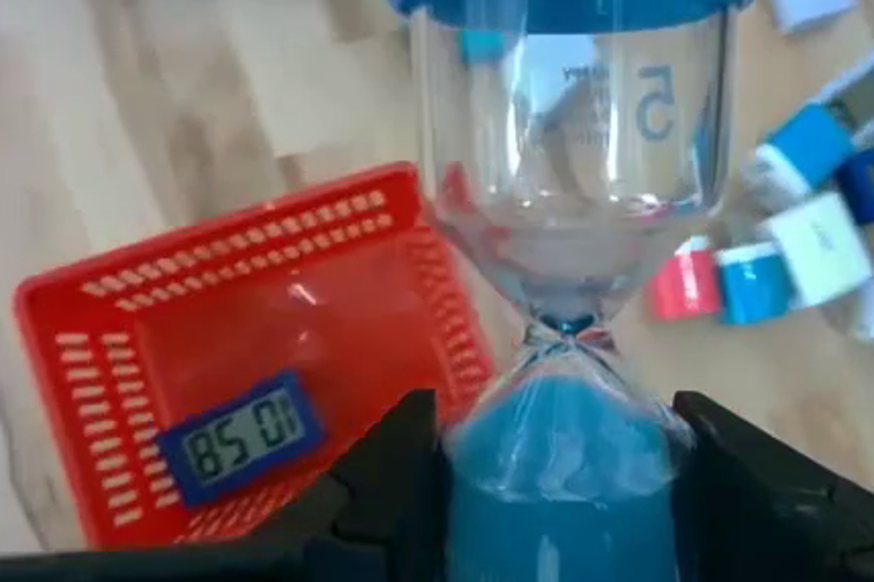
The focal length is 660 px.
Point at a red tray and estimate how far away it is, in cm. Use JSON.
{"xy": [304, 285], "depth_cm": 29.4}
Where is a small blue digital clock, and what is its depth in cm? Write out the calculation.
Location: (255, 432)
Opposite edges: (174, 474), (310, 405)
Apparent span = √((310 − 174)² + (474 − 405)²) = 153 px
True span ≈ 6.0 cm
Depth = focal length × true span / apparent span = 660 × 6.0 / 153 = 25.9 cm
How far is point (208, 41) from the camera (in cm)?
30.4
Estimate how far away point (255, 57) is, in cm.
30.5
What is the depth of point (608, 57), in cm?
7.2
